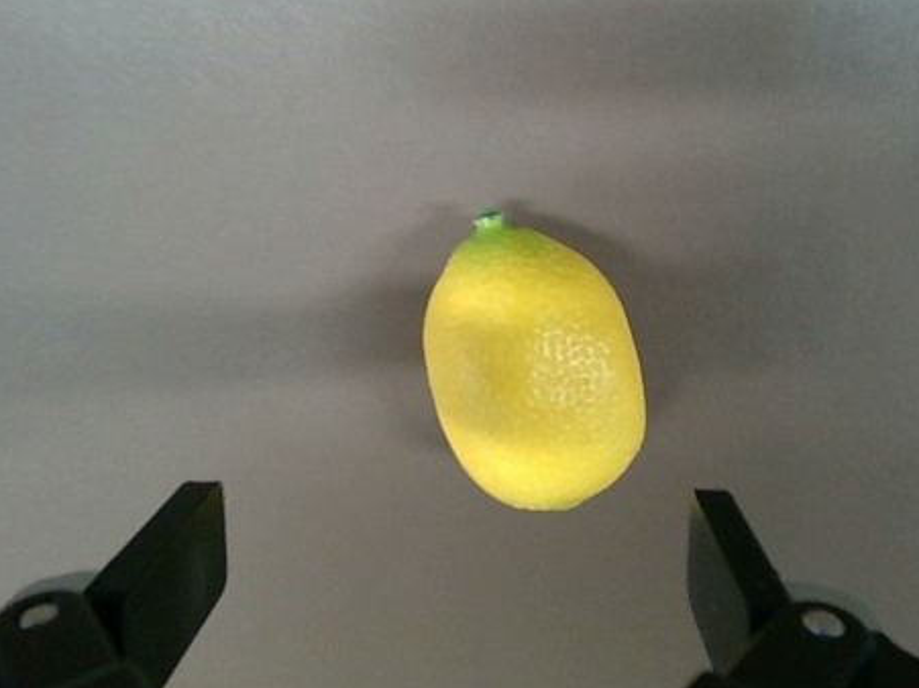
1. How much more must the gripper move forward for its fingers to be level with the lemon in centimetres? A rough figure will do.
about 5 cm
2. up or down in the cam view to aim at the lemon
up
